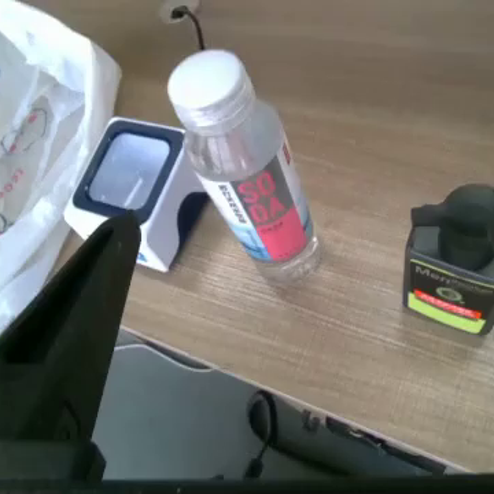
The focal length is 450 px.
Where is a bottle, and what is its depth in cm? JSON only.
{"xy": [238, 150], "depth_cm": 23.0}
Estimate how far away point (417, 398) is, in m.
0.311
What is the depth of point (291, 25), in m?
0.547
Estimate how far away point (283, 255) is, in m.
0.321
